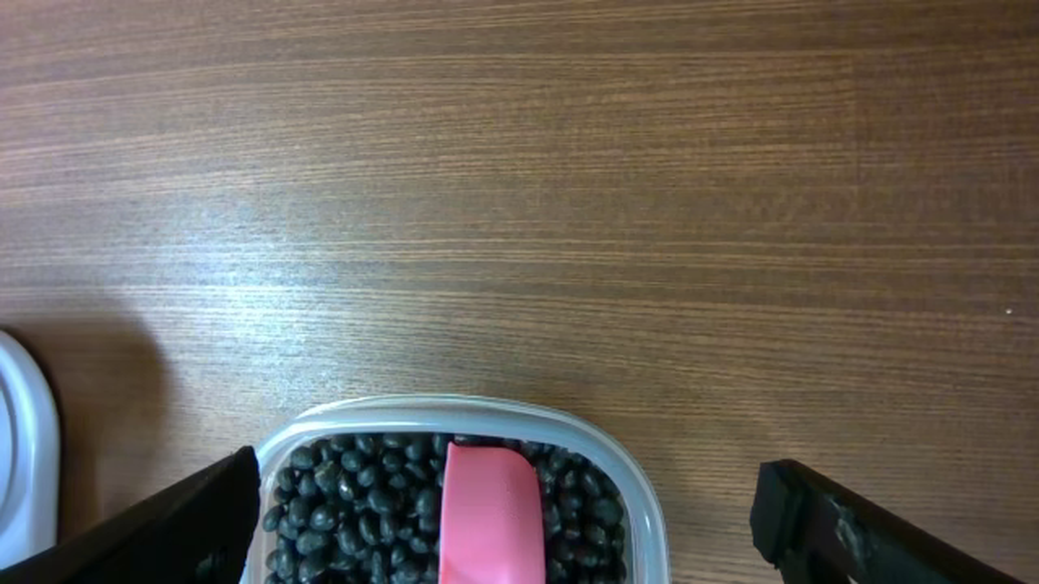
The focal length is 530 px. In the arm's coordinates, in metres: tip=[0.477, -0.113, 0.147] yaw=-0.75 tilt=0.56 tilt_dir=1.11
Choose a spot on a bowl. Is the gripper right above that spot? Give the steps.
Bowl: at (460, 414)
Going straight down, the gripper lands at: (559, 418)
Gap right in the picture ~ -0.036 m
Gap up in the picture ~ 0.001 m
Picture right, in the arm's axes = (cos(yaw), sin(yaw)) = (cos(-0.75), sin(-0.75)) = (0.732, -0.682)
Picture up, in the arm's axes = (-sin(yaw), cos(yaw)) = (0.682, 0.732)
Move = gap right * picture right + gap up * picture up = -0.036 * (0.732, -0.682) + 0.001 * (0.682, 0.732) = (-0.026, 0.025) m
Goal = tip + move = (0.477, -0.113) + (-0.026, 0.025) = (0.451, -0.088) m
Distance to move = sqrt((-0.026)**2 + 0.025**2) = 0.036 m
Lined up (within 0.02 m)? 0.036 >= 0.02, so no
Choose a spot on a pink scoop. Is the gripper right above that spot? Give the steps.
Pink scoop: at (492, 537)
Going straight down, the gripper lands at: (559, 418)
Gap right in the picture ~ -0.023 m
Gap up in the picture ~ -0.040 m
Picture right, in the arm's axes = (cos(yaw), sin(yaw)) = (cos(-0.75), sin(-0.75)) = (0.732, -0.682)
Picture up, in the arm's axes = (-sin(yaw), cos(yaw)) = (0.682, 0.732)
Move = gap right * picture right + gap up * picture up = -0.023 * (0.732, -0.682) + (-0.040) * (0.682, 0.732) = (-0.044, -0.014) m
Goal = tip + move = (0.477, -0.113) + (-0.044, -0.014) = (0.433, -0.127) m
Distance to move = sqrt((-0.044)**2 + (-0.014)**2) = 0.046 m
Lined up (within 0.02 m)? 0.046 >= 0.02, so no
